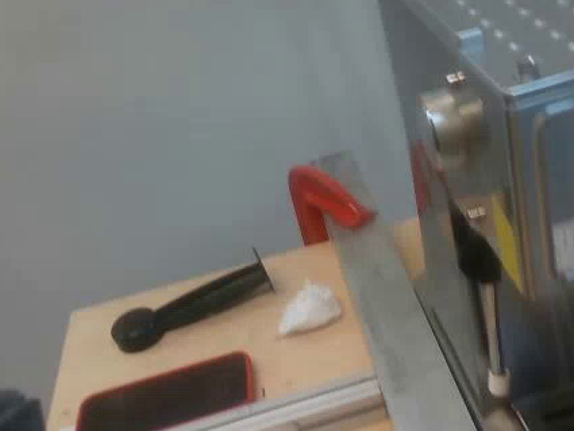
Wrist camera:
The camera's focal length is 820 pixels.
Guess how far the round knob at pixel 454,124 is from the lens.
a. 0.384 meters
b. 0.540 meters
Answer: a.
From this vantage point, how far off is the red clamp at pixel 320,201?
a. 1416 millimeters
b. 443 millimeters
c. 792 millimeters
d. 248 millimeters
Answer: c.
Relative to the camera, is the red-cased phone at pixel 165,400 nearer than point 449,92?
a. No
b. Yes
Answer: a.
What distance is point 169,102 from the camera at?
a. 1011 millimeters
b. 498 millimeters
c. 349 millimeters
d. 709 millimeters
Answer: a.
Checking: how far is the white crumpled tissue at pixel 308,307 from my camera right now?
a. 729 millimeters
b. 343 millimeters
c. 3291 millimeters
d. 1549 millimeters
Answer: a.
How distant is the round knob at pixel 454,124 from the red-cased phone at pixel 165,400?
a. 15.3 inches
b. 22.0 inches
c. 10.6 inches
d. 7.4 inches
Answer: a.
